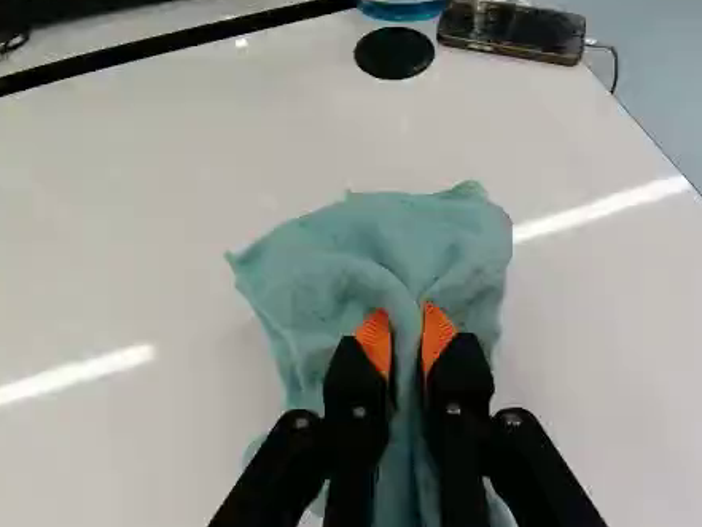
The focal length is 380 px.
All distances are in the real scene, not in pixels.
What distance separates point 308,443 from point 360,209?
0.328 ft

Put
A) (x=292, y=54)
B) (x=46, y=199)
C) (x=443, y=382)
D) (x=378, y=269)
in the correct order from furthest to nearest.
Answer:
1. (x=292, y=54)
2. (x=46, y=199)
3. (x=378, y=269)
4. (x=443, y=382)

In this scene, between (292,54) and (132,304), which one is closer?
(132,304)

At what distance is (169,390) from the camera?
11.23 inches

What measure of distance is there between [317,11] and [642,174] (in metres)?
0.42

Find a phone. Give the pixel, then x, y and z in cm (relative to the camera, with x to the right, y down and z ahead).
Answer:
[511,32], at (17.9, -25.9, 39.9)

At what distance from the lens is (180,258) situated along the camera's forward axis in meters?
0.33

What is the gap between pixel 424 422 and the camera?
0.12 metres

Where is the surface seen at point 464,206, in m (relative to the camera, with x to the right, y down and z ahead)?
(0.053, -0.027, 0.173)

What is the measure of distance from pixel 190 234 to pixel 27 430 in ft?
0.56

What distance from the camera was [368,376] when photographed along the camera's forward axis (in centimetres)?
12.0

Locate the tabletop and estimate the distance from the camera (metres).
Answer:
[118, 226], 0.356 metres

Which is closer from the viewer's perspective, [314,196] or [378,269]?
[378,269]

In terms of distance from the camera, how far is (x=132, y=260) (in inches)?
13.33

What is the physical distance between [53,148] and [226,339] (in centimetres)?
28.3

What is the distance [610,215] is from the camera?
299mm

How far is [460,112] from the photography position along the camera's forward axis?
37.1 cm

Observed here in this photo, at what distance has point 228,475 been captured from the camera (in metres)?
0.26

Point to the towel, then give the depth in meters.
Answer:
(355, 253), 0.166 meters

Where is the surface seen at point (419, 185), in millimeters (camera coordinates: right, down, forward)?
(62, -71, 337)
